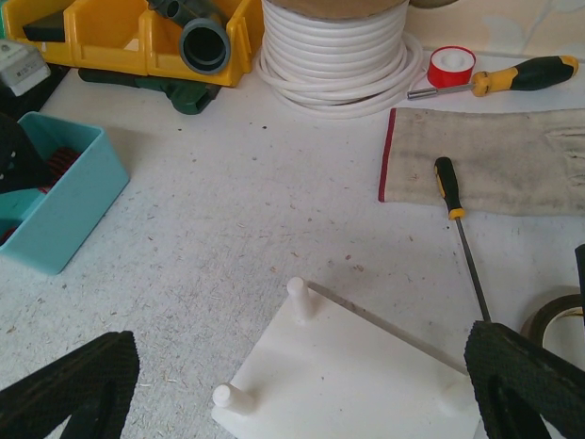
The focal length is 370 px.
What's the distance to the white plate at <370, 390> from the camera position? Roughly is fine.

10 in

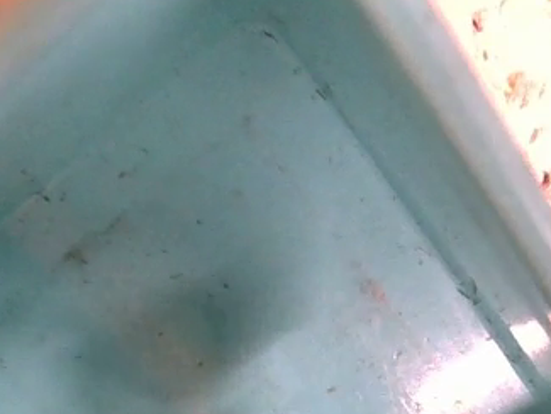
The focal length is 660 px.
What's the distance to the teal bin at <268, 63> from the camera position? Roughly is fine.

4 in

